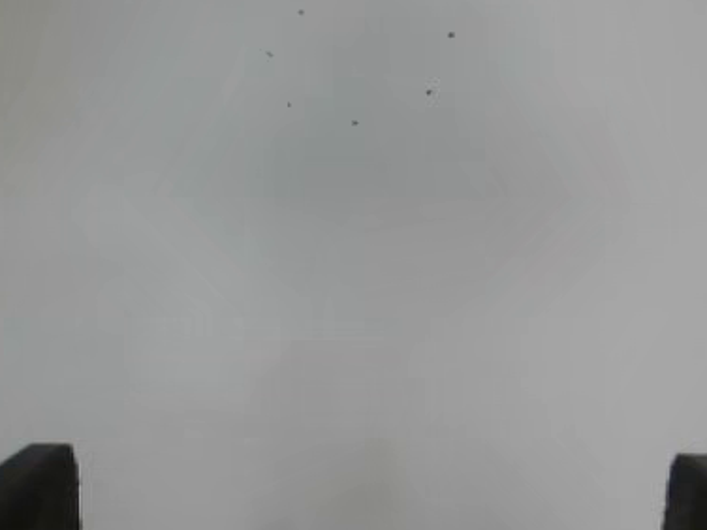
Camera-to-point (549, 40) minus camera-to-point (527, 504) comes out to 0.11 metres.
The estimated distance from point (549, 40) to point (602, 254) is 0.12 metres.
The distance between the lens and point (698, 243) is 0.39 metres.
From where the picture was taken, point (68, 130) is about 0.45 metres away.
